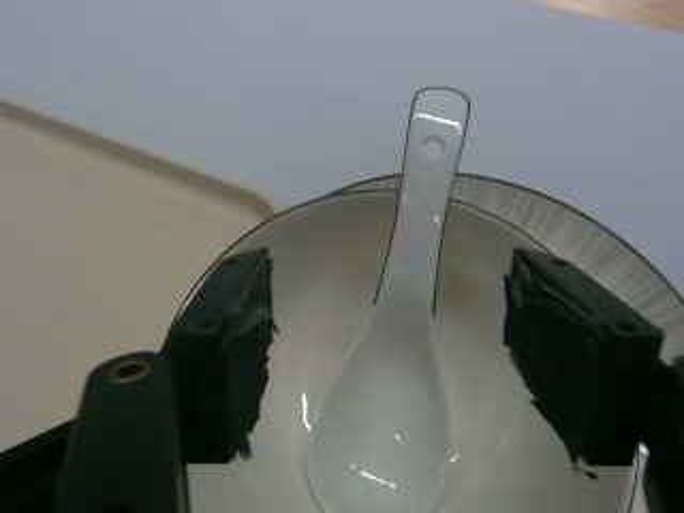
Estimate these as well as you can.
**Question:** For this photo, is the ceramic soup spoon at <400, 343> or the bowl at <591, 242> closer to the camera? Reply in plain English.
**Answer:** The ceramic soup spoon.

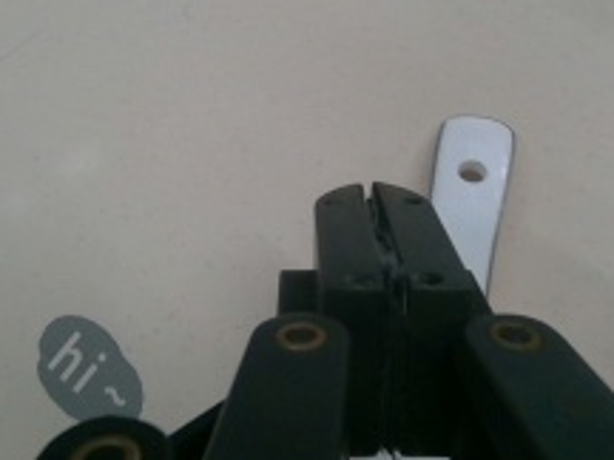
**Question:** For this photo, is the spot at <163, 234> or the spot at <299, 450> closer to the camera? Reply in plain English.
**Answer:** The spot at <299, 450>.

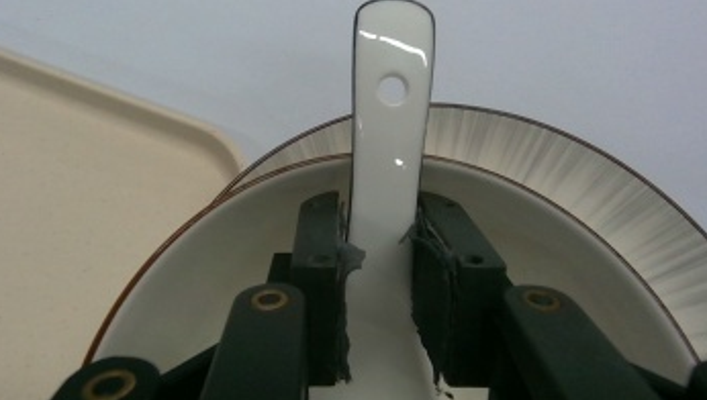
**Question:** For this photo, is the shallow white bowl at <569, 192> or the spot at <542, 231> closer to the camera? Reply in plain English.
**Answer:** The spot at <542, 231>.

